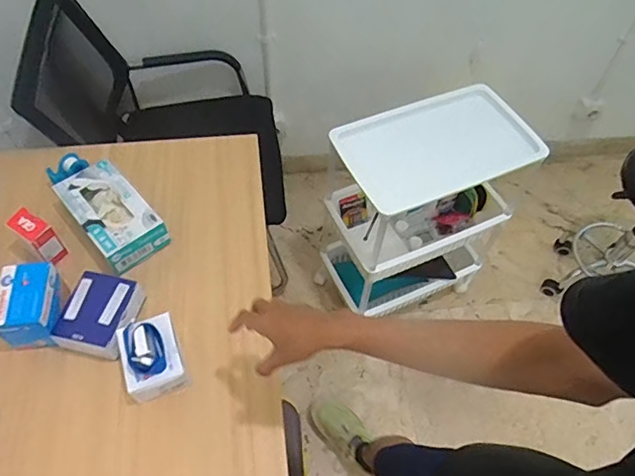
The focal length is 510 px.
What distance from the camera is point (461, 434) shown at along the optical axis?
1.391 metres

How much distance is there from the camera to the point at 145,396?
722 millimetres

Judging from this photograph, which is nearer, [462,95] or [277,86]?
[462,95]

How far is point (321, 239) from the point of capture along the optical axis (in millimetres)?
1742

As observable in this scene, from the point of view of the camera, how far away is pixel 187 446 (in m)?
0.730

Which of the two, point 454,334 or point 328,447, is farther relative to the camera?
point 328,447

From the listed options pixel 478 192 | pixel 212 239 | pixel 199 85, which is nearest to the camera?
pixel 212 239

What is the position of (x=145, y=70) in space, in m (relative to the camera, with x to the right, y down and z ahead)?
(-0.501, -0.488, 1.472)

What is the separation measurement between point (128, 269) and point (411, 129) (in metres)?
0.720

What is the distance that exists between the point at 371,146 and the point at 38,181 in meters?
0.715

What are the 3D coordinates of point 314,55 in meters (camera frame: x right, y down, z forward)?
(-0.010, -0.562, 1.553)

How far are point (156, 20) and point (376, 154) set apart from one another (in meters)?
0.731

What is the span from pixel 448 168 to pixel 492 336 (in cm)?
85.9

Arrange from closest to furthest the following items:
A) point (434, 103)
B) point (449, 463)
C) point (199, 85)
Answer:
1. point (449, 463)
2. point (434, 103)
3. point (199, 85)

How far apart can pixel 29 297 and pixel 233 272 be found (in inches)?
12.29

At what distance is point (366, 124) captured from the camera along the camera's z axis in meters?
1.163

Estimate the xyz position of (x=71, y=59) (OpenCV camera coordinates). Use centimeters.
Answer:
(-61.0, -44.3, 125.3)

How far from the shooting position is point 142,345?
714 mm

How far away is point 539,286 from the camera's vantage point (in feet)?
5.621

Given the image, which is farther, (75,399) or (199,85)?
(199,85)

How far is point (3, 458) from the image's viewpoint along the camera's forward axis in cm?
70.7

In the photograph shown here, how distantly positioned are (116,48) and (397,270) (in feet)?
3.254

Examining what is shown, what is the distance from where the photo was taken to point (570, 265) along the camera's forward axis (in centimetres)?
172.6
